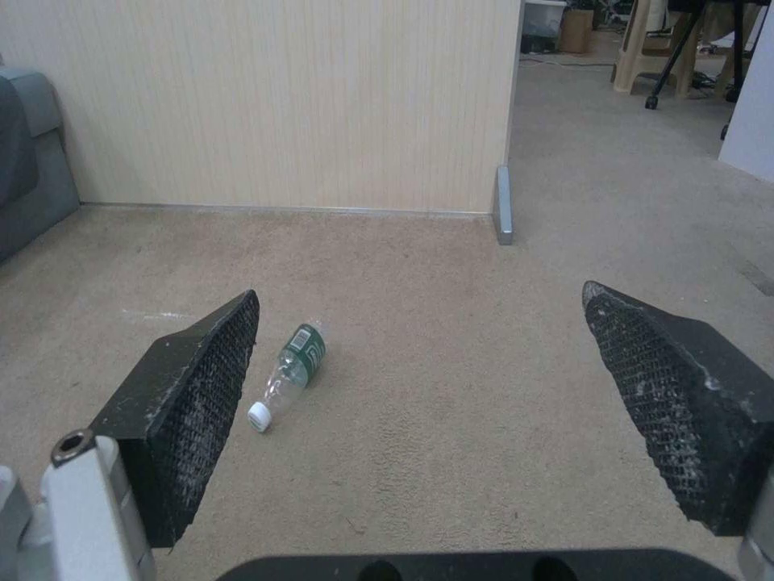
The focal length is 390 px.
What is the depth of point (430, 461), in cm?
53.0
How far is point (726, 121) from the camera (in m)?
1.75
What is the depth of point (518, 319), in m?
0.74
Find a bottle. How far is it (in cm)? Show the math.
Position in the image: (293, 374)
Endpoints: (273, 371), (303, 388)
Apparent span = √((303 − 273)² + (388 − 371)²) = 34 px
Real span ≈ 5.3 cm
Distance = focal length × real span ÷ apparent span = 390 × 5.3 ÷ 34 = 60.8 cm
